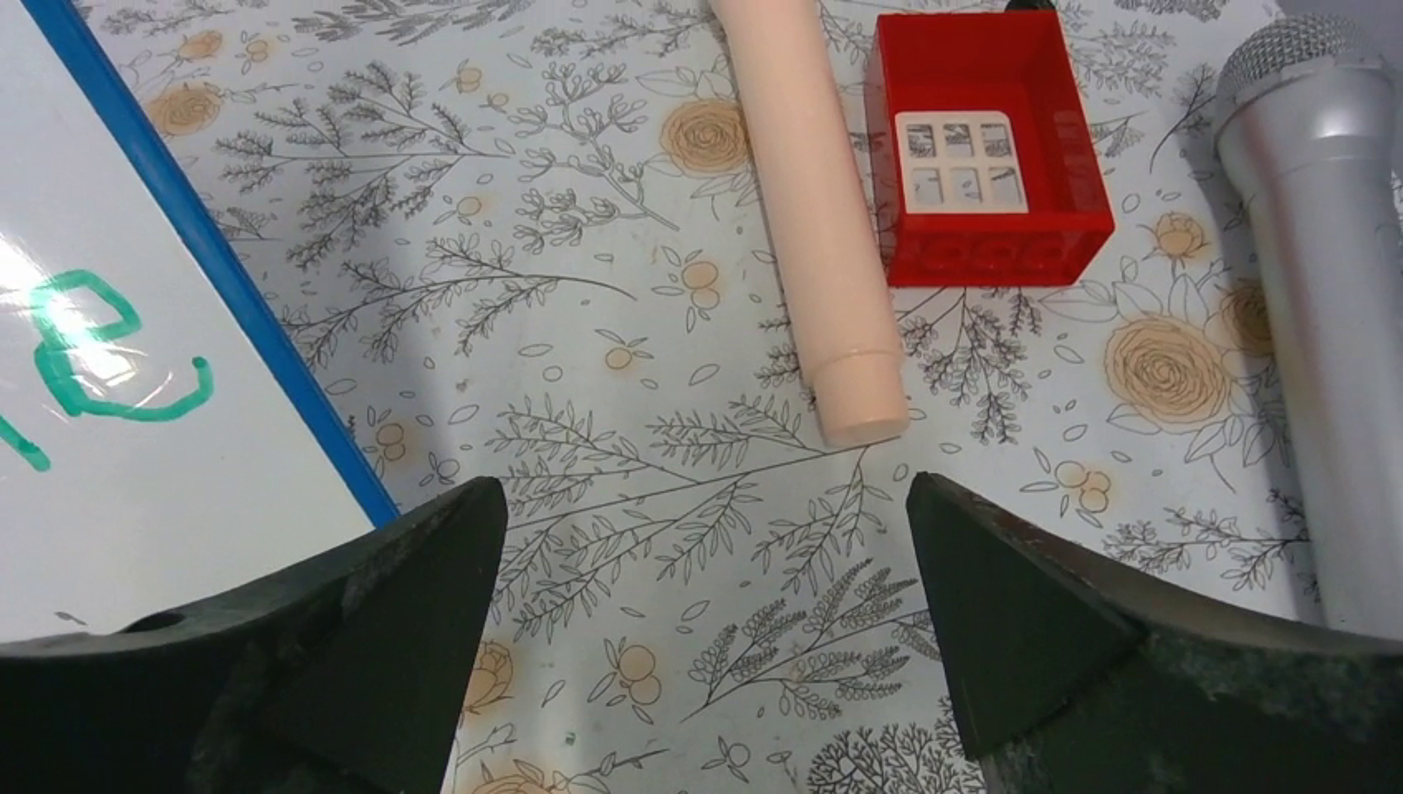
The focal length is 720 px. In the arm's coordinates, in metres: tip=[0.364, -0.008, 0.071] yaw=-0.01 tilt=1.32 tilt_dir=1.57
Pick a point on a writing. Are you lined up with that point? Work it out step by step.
Writing: pixel (70, 339)
Going straight down, the gripper lands at: (717, 567)
Error right in the picture ≈ -0.127 m
Error up in the picture ≈ 0.026 m
Picture right, in the arm's axes = (cos(yaw), sin(yaw)) = (cos(-0.01), sin(-0.01)) = (1.000, -0.010)
Picture up, in the arm's axes = (-sin(yaw), cos(yaw)) = (0.010, 1.000)
Move = error right × picture right + error up × picture up = -0.127 × (1.000, -0.010) + 0.026 × (0.010, 1.000) = (-0.127, 0.027) m
New position = tip + move = (0.364, -0.008) + (-0.127, 0.027) = (0.237, 0.019) m
Distance to move = √((-0.127)² + 0.027²) = 0.130 m
Lined up (within 0.02 m)? 0.130 ≥ 0.02, so no
